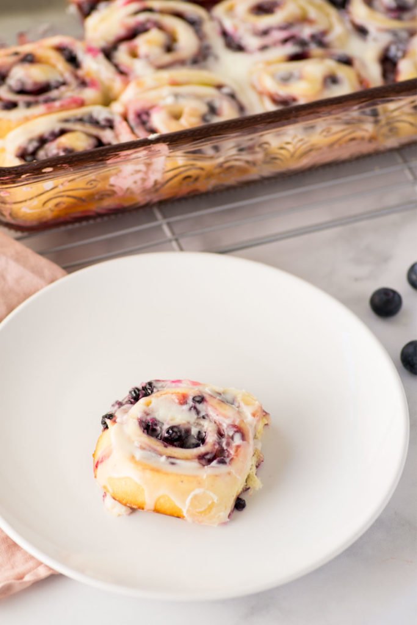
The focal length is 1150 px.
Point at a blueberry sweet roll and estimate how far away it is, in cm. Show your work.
Pixel: (181, 450)
Endpoints: (94, 462), (259, 439)
Size in pixels = sqrt((259 - 94)**2 + (462 - 439)**2) = 167 px
Physical size ~ 7.6 cm
Distance = focal length * physical size / size in pixels = 1150 * 7.6 / 167 = 52.3 cm
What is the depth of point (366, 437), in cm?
55.2
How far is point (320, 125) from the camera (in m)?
0.660
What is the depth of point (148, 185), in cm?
65.4
